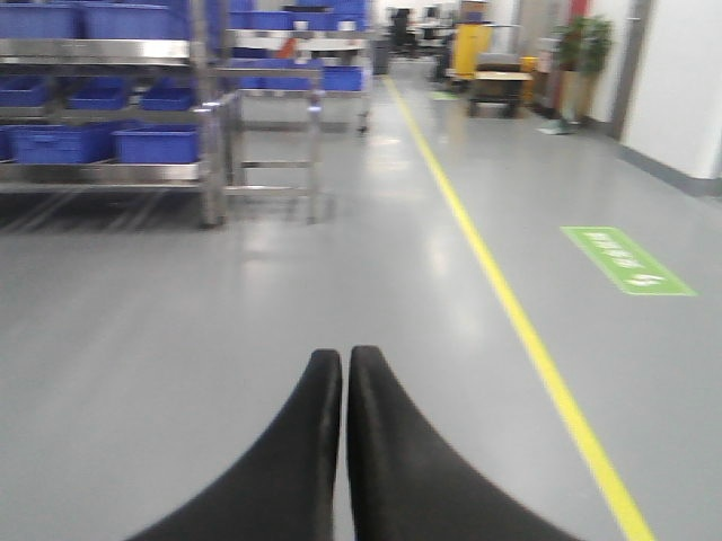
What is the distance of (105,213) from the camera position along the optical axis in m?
3.04

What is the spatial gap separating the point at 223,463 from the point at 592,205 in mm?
2650

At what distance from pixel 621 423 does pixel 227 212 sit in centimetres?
218.2

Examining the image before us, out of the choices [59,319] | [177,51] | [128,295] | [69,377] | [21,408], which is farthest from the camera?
[177,51]

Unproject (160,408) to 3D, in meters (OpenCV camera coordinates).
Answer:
(-0.523, 0.452, 1.555)

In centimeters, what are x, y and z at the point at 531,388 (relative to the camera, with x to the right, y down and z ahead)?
(53.4, 41.9, 164.6)

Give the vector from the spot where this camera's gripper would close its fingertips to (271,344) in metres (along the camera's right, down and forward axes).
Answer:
(-0.261, 0.299, 1.738)

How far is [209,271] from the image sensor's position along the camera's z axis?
237.8 cm

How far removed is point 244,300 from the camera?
214.0 centimetres

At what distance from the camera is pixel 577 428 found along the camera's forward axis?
1488 mm

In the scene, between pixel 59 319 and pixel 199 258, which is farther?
pixel 199 258

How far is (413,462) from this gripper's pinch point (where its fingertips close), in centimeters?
4.6

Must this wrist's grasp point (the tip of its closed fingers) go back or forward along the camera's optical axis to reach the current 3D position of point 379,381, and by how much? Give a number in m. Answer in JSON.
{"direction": "back", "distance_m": 0.020}

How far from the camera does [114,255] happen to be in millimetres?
2519

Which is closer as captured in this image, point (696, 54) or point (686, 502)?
point (686, 502)

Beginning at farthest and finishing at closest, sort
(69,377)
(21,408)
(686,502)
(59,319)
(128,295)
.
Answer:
(128,295) → (59,319) → (69,377) → (21,408) → (686,502)

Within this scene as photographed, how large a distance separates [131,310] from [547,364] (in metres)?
1.46

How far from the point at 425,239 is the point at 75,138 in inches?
66.63

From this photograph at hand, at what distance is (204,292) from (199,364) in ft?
1.63

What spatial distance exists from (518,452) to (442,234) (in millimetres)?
1510

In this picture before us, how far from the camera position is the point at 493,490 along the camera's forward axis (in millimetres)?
69

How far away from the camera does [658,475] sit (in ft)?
4.41

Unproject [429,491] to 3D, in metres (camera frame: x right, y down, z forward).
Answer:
(0.010, 0.030, 0.068)

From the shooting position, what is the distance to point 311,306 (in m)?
2.11

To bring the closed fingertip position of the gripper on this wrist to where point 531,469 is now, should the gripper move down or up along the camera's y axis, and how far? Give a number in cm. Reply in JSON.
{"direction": "down", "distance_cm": 50.9}

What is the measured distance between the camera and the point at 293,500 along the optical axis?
65 millimetres
